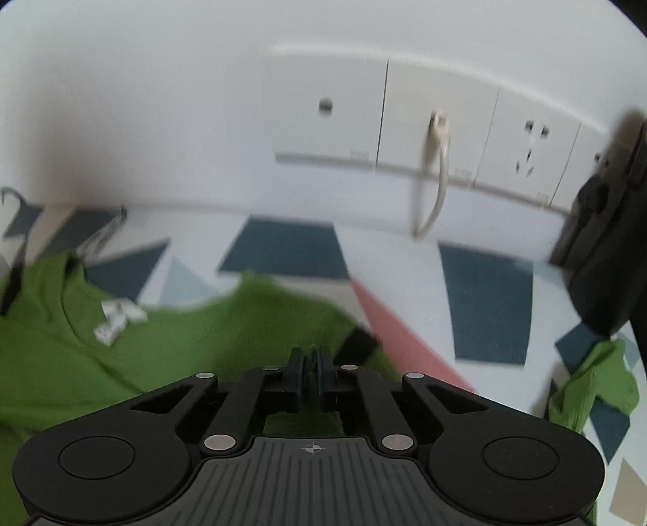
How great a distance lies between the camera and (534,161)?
0.185 meters

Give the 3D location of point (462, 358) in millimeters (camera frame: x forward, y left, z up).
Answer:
(187, -105, -51)

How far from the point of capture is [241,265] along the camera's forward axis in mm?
242

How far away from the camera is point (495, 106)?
165 millimetres

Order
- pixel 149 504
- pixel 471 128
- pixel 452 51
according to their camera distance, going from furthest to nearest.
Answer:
1. pixel 471 128
2. pixel 452 51
3. pixel 149 504

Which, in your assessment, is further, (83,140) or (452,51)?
(83,140)

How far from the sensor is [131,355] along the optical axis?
0.582 ft

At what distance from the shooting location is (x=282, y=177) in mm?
257

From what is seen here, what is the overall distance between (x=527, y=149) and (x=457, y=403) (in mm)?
222

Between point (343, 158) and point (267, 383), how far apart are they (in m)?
0.198

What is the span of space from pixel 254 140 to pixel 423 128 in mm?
138

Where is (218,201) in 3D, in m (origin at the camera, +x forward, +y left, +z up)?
(0.289, 0.091, 0.082)

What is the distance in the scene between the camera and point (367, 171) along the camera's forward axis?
0.237 metres

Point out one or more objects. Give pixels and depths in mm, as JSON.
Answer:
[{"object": "green shirt", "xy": [61, 364], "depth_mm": 165}]

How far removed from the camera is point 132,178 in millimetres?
282

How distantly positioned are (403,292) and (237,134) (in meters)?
0.189

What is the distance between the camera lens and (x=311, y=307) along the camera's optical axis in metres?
0.197

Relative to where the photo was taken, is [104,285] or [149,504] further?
[104,285]
